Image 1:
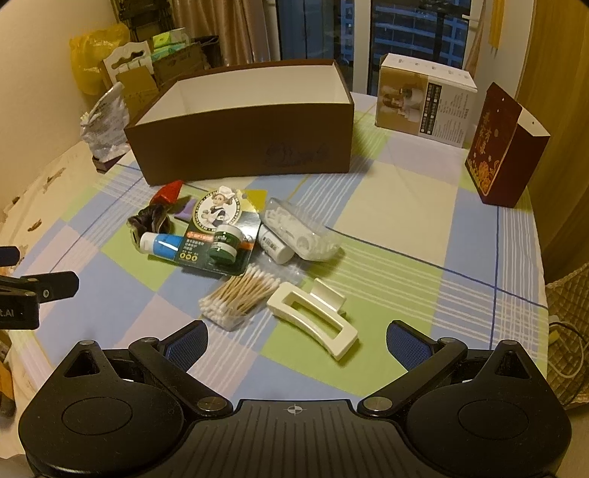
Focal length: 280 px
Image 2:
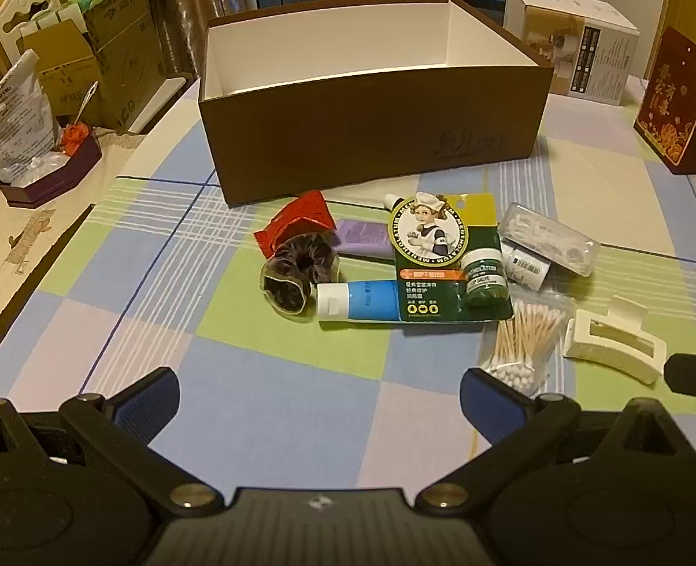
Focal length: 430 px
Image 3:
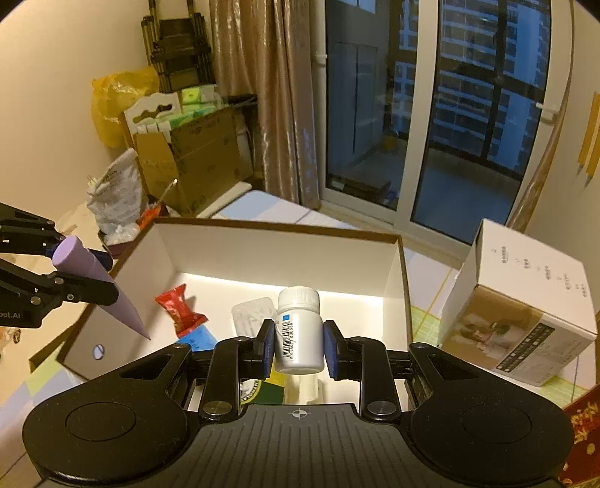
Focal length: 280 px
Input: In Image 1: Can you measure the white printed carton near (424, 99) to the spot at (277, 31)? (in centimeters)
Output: approximately 158.7 cm
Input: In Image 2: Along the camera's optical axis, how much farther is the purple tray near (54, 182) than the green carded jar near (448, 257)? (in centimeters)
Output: approximately 50.4 cm
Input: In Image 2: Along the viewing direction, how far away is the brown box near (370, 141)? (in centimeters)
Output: approximately 37.2 cm
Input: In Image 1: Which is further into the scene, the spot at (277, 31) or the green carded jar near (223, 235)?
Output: the spot at (277, 31)
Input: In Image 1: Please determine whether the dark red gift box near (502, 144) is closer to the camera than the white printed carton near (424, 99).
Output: yes
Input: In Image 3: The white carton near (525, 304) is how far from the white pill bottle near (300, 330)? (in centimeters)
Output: approximately 21.2 cm
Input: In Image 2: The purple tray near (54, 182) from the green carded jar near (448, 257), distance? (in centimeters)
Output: approximately 93.7 cm
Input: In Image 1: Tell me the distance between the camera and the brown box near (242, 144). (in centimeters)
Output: approximately 37.4 cm
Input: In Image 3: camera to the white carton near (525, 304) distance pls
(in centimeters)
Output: approximately 17.8 cm
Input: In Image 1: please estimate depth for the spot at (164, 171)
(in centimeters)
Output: approximately 40.8 cm
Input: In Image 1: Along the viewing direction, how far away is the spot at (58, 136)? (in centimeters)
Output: approximately 116.5 cm
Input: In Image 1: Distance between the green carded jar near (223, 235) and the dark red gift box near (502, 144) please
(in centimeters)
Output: approximately 37.3 cm
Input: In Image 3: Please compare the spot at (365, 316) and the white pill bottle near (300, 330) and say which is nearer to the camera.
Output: the white pill bottle near (300, 330)
